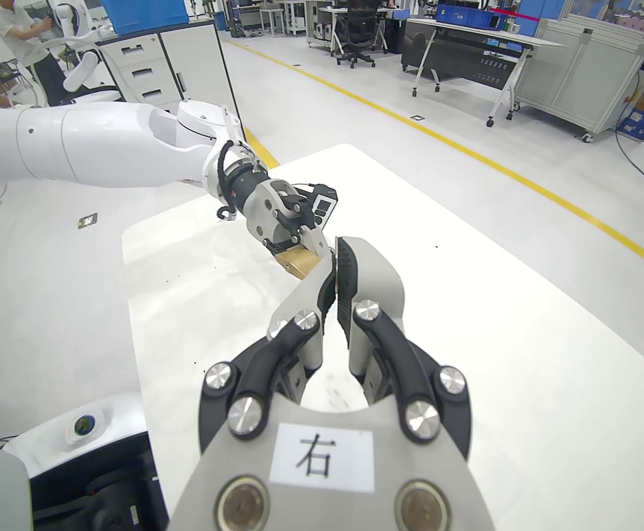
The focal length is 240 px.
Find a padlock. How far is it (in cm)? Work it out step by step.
Pixel: (294, 263)
Endpoints: (286, 270), (305, 248)
Size in the image = sqrt((305 - 286)^2 + (270 - 248)^2) = 29 px
Physical size: about 3.2 cm
Distance = focal length * physical size / size in the image = 240 * 3.2 / 29 = 26.5 cm
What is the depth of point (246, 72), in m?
3.894
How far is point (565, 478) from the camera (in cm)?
22.1
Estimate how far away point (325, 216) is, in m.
0.367
